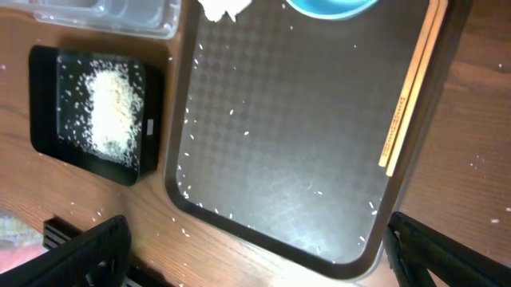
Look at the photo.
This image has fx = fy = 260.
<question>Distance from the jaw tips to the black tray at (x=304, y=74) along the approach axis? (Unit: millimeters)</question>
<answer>around 230mm</answer>
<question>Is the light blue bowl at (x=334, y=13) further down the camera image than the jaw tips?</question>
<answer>no</answer>
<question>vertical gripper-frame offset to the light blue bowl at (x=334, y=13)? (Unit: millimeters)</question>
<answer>81mm up</answer>
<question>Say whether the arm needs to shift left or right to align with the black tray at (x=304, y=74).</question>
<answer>right</answer>
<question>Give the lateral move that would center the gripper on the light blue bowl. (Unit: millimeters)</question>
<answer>75mm right</answer>
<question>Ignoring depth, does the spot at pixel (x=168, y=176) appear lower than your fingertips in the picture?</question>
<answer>no</answer>
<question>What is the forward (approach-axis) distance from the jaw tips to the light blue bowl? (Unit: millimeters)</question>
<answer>around 201mm</answer>
